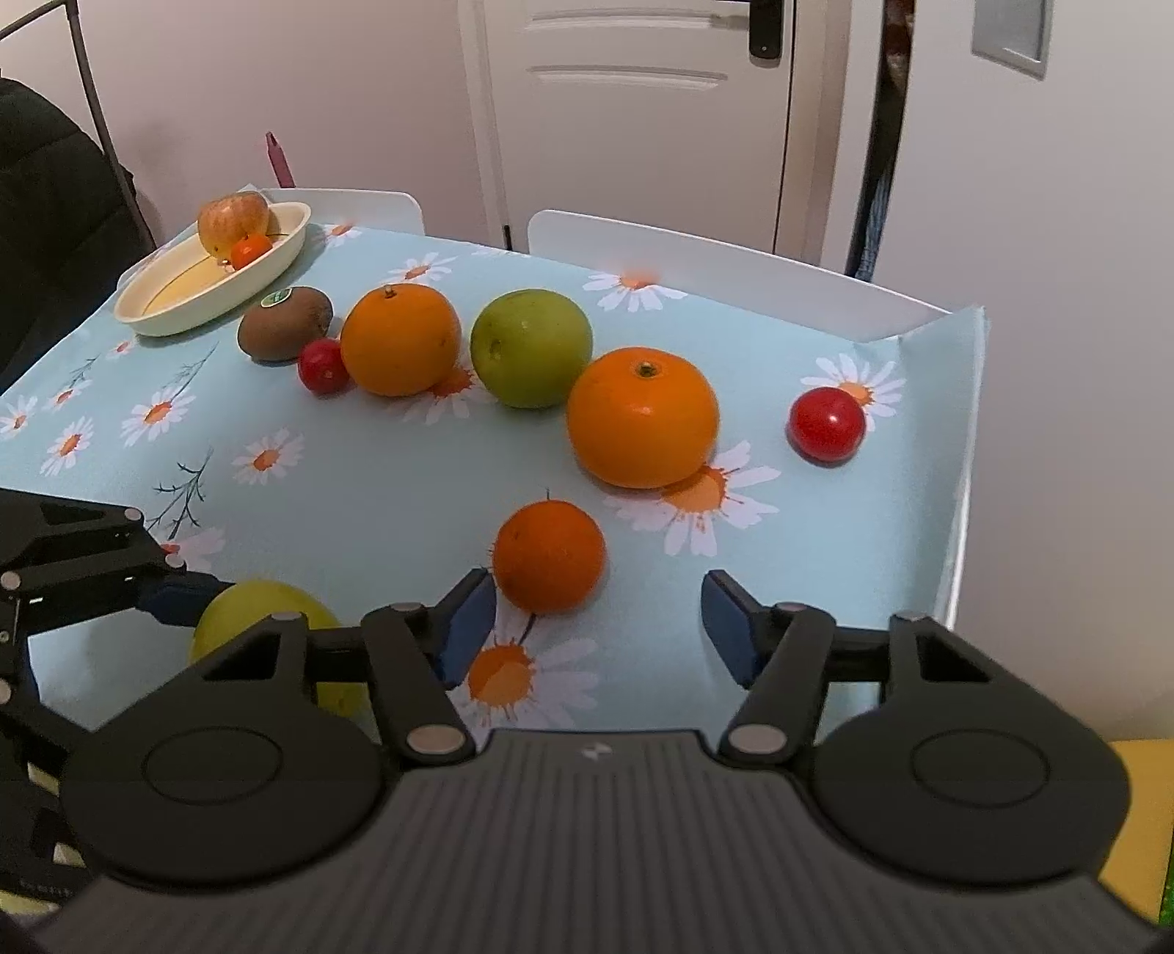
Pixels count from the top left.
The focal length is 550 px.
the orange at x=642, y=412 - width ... 2 inches.
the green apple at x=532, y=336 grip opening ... 2 inches.
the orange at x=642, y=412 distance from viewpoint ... 8 inches.
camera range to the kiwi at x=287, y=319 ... 11 inches.
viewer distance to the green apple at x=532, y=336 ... 9 inches.
